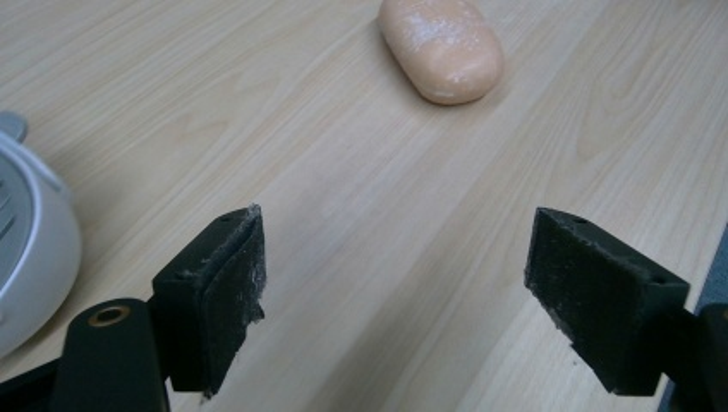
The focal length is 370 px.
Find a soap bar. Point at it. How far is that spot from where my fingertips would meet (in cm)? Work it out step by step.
Where the fingertips would meet: pixel (397, 227), depth ≈ 11.2 cm
Soap bar: pixel (443, 43), depth ≈ 19.5 cm
Forward = object depth - fingertip depth = 19.5 - 11.2 = 8.3 cm
Right of the fingertips ≈ 3.2 cm
Down from the fingertips ≈ -9.2 cm
Total distance = √(forward² + right² + down²) = √(8.3² + 3.2² + (-9.2)²) = 12.8 cm
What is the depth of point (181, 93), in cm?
21.7
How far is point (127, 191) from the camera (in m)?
0.187
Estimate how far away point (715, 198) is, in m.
0.181
